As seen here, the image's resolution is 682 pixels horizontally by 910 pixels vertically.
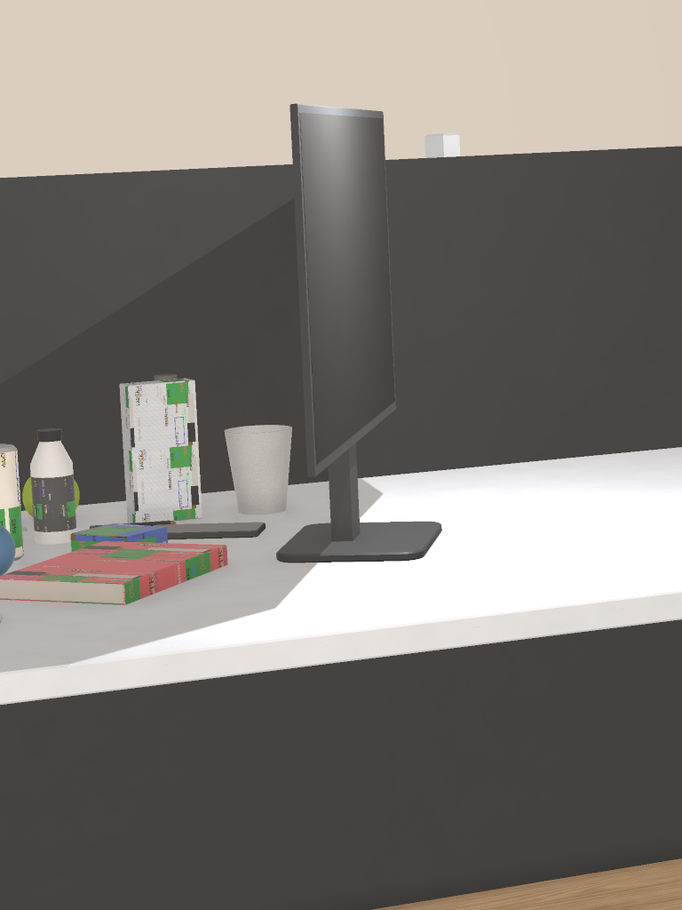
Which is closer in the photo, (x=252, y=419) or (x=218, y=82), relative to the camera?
(x=252, y=419)

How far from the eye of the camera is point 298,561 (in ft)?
8.526

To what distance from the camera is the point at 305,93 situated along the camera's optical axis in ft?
18.141

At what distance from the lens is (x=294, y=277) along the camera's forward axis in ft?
11.021

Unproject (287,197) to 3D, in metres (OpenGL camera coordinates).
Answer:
(-0.078, 0.372, -3.343)

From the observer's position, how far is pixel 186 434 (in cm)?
294.1

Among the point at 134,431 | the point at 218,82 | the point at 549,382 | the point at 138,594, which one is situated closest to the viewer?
the point at 138,594

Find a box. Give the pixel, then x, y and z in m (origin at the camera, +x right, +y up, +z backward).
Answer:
[161, 451], at (-0.228, 0.005, -2.930)

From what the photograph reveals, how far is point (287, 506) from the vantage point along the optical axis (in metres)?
3.025

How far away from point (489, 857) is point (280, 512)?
860 mm

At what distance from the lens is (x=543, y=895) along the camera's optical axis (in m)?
3.538

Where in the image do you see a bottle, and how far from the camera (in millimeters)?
(52,490), 2802 millimeters

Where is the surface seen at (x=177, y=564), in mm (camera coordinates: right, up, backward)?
(-177, -119, -2499)

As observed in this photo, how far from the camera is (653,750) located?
11.973ft

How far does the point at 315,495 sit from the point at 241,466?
186 mm

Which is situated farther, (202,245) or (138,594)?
(202,245)

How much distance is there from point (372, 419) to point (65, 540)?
0.404 metres

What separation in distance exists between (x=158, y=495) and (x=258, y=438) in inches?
5.78

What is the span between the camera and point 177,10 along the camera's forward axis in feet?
17.992
